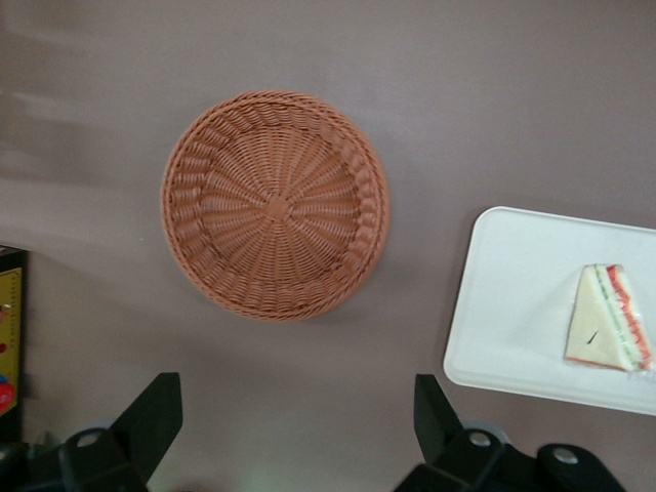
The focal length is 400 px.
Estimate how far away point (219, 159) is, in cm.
53.4
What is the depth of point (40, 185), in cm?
56.9
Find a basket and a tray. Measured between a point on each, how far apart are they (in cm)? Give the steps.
Basket: at (277, 202), depth ≈ 54.0 cm
Tray: at (527, 256), depth ≈ 54.8 cm
Difference across the image ≈ 35.2 cm
Depth difference = 54.8 − 54.0 = 0.8 cm
Straight-line distance = √(difference across the image² + depth difference²) = √(35.2² + 0.8²) = 35.2 cm
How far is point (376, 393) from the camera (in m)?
0.60
